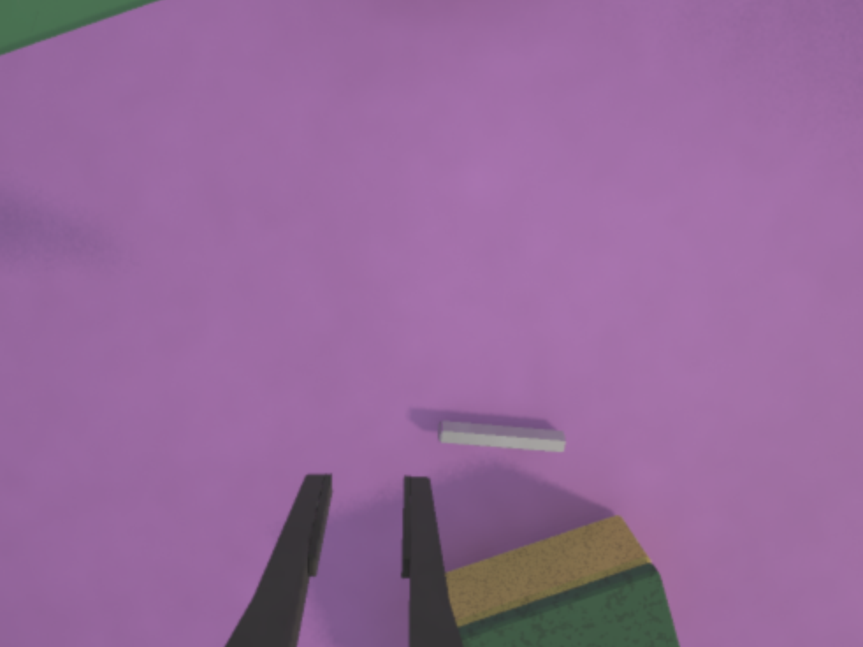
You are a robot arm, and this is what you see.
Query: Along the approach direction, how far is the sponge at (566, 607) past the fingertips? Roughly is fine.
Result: Approximately 1 inch.
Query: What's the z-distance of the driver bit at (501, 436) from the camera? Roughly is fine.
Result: Approximately 8 inches.
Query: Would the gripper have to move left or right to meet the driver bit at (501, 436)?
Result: Right.
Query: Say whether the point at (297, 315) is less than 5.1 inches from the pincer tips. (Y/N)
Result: Y.
